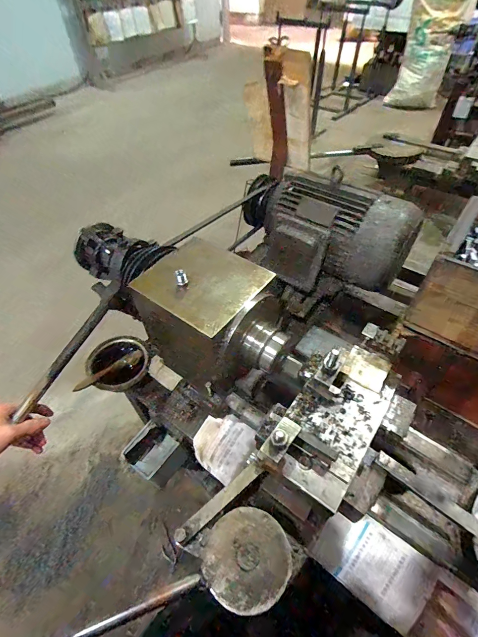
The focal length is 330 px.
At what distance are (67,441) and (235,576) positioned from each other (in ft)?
4.013

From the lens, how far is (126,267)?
605mm

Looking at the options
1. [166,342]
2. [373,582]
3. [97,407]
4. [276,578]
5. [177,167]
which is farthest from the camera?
[97,407]

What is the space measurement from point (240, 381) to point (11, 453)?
1.107 meters

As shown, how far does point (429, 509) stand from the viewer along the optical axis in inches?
18.29

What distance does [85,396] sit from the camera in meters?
1.395

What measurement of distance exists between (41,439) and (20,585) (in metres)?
1.032

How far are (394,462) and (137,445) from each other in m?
0.491

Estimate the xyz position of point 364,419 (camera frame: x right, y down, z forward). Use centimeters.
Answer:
(17.4, 14.0, 45.4)

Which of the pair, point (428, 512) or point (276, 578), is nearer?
point (276, 578)

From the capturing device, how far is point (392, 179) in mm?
1241

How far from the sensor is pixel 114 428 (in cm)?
140.3

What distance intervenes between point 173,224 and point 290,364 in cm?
58.1

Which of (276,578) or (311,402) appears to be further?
(311,402)

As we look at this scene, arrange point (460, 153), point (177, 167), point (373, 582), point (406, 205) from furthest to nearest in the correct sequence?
point (460, 153) > point (177, 167) > point (406, 205) > point (373, 582)

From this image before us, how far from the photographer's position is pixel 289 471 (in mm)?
413

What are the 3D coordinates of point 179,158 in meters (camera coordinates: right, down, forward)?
(-0.165, -0.443, 0.903)

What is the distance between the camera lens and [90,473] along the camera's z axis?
1323 millimetres

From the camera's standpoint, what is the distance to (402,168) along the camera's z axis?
118.9 centimetres

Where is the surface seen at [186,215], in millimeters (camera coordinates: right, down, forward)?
(-159, -315, 995)

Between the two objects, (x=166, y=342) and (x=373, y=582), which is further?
(x=166, y=342)

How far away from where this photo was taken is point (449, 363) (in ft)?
2.110

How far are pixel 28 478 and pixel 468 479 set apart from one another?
1435 millimetres
